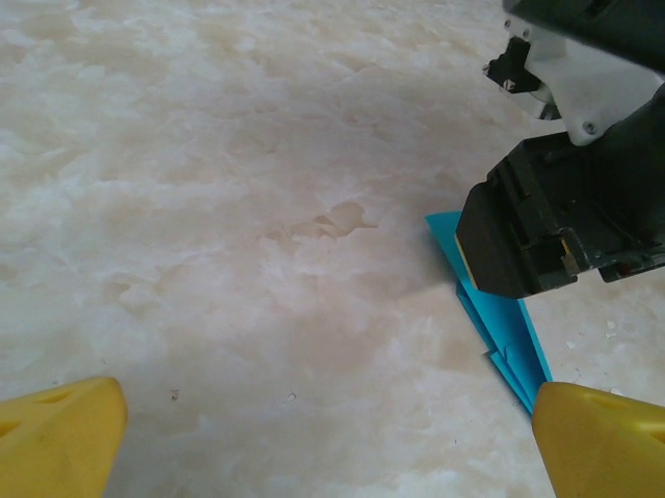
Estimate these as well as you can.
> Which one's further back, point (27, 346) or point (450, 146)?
point (450, 146)
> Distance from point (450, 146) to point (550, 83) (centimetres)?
18.4 centimetres
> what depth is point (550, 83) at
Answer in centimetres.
18.2 centimetres
